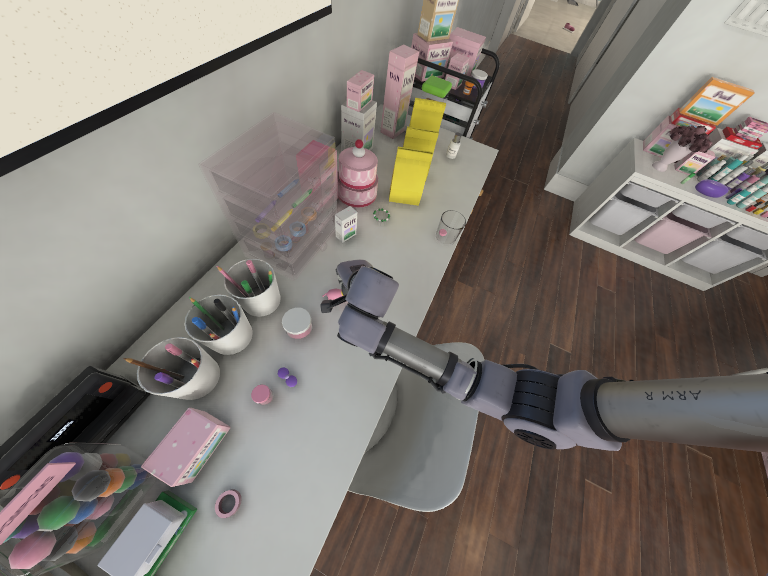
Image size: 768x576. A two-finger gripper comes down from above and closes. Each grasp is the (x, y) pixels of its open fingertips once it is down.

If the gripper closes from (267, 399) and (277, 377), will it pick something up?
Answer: No

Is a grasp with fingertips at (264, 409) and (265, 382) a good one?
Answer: Yes

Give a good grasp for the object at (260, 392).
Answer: [[255, 407], [273, 384]]

